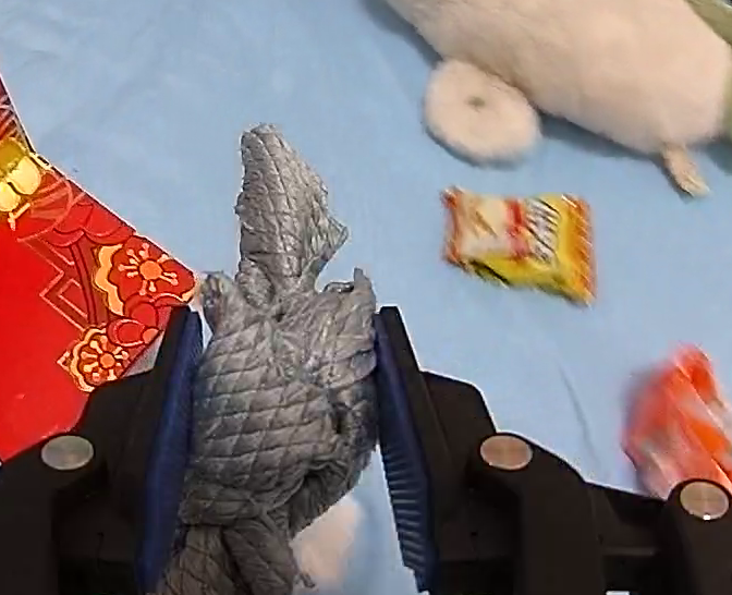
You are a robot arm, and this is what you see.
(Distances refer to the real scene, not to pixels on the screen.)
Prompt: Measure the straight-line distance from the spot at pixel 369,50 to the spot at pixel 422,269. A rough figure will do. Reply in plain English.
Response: Just about 18 cm.

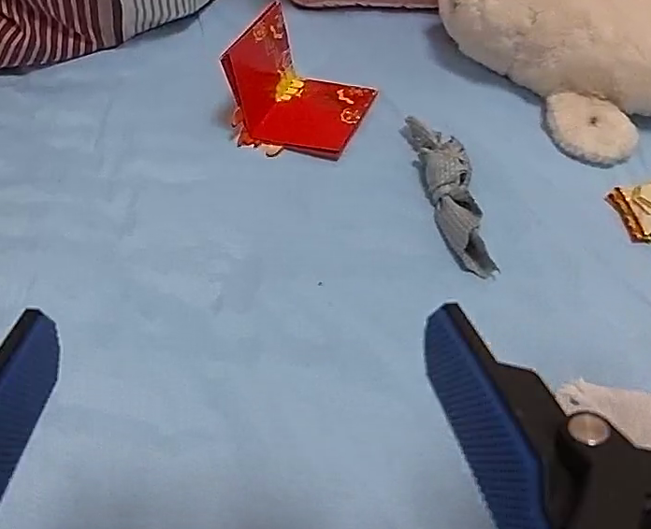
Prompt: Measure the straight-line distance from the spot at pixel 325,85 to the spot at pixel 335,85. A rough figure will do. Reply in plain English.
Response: Just about 1 cm.

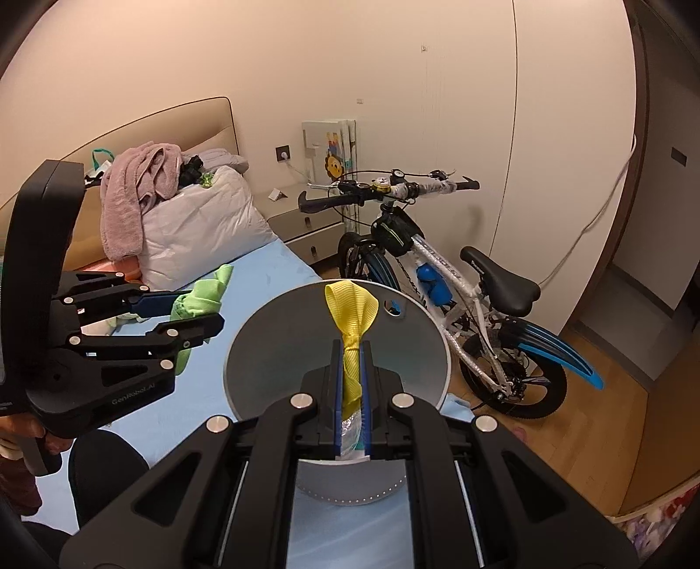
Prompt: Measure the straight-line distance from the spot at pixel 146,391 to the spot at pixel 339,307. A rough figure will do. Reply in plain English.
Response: Just about 10 cm.

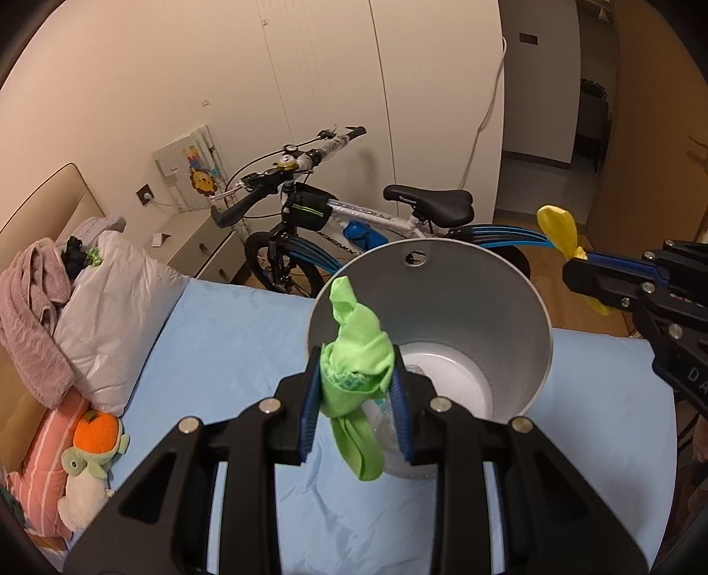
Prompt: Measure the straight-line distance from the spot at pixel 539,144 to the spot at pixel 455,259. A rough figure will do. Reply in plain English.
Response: Just about 253 cm.

